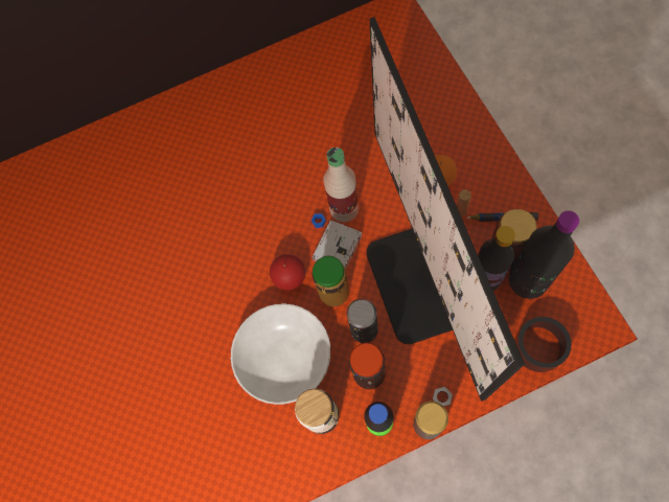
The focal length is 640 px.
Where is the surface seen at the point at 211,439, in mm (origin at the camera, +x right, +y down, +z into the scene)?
(-228, 350, 1187)

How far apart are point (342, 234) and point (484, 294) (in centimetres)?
54.4

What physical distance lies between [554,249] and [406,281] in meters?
0.317

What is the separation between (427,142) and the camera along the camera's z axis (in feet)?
2.725

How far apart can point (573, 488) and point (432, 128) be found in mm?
1113

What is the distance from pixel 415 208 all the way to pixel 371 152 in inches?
14.24

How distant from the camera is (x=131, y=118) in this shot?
144.5 centimetres

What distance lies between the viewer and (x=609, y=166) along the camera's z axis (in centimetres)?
210.8

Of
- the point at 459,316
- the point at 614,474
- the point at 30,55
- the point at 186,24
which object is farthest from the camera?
the point at 614,474

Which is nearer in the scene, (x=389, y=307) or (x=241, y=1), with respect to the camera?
(x=389, y=307)

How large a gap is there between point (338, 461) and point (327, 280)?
330 millimetres

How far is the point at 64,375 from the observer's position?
1.252 m

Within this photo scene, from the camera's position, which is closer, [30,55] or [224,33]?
[30,55]

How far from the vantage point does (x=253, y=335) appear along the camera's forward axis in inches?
48.32

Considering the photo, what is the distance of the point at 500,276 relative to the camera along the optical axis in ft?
3.767

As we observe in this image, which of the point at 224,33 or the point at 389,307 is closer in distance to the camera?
the point at 389,307

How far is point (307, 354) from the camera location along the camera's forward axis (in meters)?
1.222

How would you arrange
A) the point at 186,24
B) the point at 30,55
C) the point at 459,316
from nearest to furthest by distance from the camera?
1. the point at 459,316
2. the point at 30,55
3. the point at 186,24

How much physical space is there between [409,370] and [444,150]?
47.3cm

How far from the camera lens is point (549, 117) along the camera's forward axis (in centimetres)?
218.8

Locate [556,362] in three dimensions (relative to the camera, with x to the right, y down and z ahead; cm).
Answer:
(39.4, 19.8, 113.6)

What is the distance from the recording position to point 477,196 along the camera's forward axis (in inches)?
51.57

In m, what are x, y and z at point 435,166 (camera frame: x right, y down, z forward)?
(0.129, -0.108, 0.818)
